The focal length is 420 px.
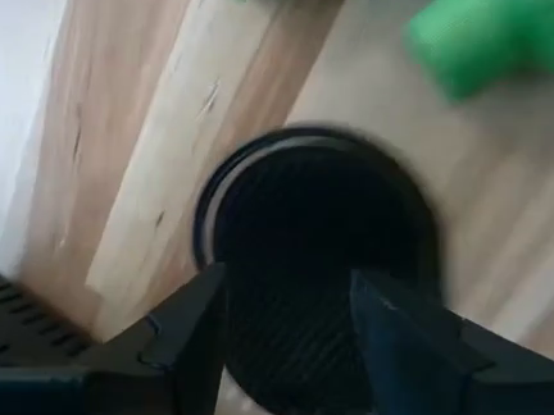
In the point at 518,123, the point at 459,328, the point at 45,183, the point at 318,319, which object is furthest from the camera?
the point at 45,183

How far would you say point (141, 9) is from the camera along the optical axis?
0.446 feet

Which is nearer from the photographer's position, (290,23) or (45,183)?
(290,23)

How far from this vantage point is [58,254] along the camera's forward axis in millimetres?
164

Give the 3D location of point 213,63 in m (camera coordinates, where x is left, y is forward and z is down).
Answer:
(0.021, 0.133, -0.046)

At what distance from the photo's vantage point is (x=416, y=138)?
4.81 inches

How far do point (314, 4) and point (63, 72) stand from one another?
0.093 meters

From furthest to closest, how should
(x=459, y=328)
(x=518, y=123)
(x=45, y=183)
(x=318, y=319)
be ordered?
1. (x=45, y=183)
2. (x=318, y=319)
3. (x=518, y=123)
4. (x=459, y=328)

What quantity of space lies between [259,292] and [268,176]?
0.040 m

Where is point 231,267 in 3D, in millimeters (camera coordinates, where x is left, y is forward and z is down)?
(16, 142, 21)

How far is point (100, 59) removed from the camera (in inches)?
5.64

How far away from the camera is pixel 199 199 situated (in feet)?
0.466

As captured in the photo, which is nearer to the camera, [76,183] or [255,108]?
[255,108]

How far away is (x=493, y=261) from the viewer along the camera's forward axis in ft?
0.404

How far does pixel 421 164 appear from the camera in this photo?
0.123m

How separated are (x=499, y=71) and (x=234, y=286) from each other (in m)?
0.099

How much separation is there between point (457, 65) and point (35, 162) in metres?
0.151

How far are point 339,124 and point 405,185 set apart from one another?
0.026 meters

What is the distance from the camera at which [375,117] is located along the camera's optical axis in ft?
0.407

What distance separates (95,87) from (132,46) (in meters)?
0.021

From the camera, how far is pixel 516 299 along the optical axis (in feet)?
0.405

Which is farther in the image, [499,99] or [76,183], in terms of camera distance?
[76,183]

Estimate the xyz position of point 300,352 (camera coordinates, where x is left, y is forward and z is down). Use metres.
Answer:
(-0.008, 0.141, 0.050)
